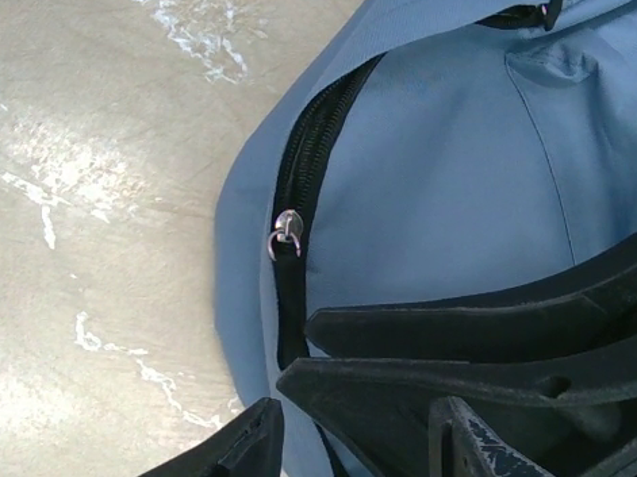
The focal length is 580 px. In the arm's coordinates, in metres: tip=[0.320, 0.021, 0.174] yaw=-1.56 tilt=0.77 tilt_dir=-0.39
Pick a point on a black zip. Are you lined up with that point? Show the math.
Black zip: at (315, 131)
Spot straight below the gripper: (337, 386)
Gap right in the image ≈ 0.005 m (measured parallel to the ground, though from here the point appears left of the landing spot)
Gap up in the image ≈ 0.080 m
Image right, in the arm's axes = (cos(yaw), sin(yaw)) = (cos(-1.56), sin(-1.56)) = (0.011, -1.000)
Image up, in the arm's axes = (-sin(yaw), cos(yaw)) = (1.000, 0.011)
Move = gap right · image right + gap up · image up = 0.005 · (0.011, -1.000) + 0.080 · (1.000, 0.011) = (0.080, -0.004) m
New position = tip + move = (0.320, 0.021) + (0.080, -0.004) = (0.400, 0.017) m
Length of the move = √(0.080² + (-0.004)²) = 0.080 m
Lined up (within 0.02 m)? 0.080 ≥ 0.02, so no
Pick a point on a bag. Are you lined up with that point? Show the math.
Bag: at (514, 123)
Spot straight below the gripper: (337, 386)
Gap right in the image ≈ 0.118 m
Gap up in the image ≈ 0.100 m
Image right, in the arm's axes = (cos(yaw), sin(yaw)) = (cos(-1.56), sin(-1.56)) = (0.011, -1.000)
Image up, in the arm's axes = (-sin(yaw), cos(yaw)) = (1.000, 0.011)
Move = gap right · image right + gap up · image up = 0.118 · (0.011, -1.000) + 0.100 · (1.000, 0.011) = (0.101, -0.117) m
New position = tip + move = (0.320, 0.021) + (0.101, -0.117) = (0.421, -0.096) m
Length of the move = √(0.101² + (-0.117)²) = 0.155 m
Lined up (within 0.02 m)? 0.155 ≥ 0.02, so no
